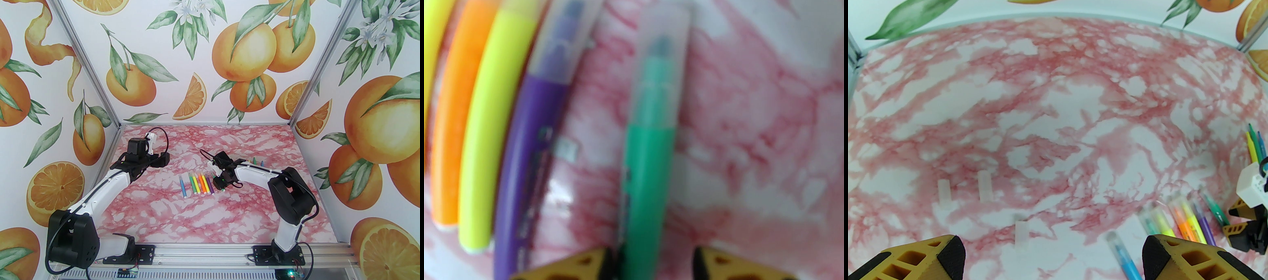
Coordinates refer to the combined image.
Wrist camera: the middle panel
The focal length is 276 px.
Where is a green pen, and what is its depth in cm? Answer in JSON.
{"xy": [650, 175], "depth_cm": 8.1}
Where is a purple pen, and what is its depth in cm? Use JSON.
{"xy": [531, 143], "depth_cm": 7.8}
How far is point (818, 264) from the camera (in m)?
0.10
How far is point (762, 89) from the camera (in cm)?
8.8
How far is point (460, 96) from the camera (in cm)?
7.6
